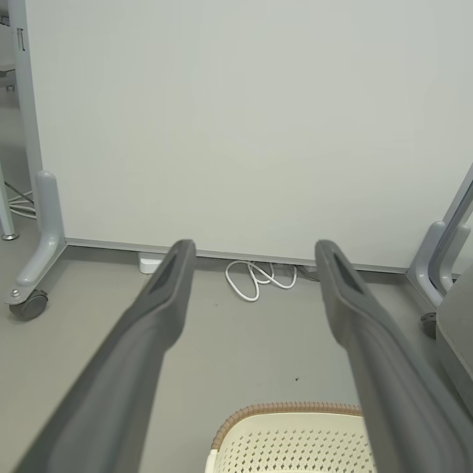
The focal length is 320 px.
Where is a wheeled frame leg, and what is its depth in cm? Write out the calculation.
Pixel: (25, 299)
Opposite edges: (23, 319), (57, 186)
Apparent size = √((57 - 23)² + (319 - 186)²) = 137 px
Physical size ≈ 28.1 cm
Depth = focal length × physical size / apparent size = 320 × 28.1 / 137 = 65.6 cm
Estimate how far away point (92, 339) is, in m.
0.619
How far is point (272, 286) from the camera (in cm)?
86.0
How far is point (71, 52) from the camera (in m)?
0.559
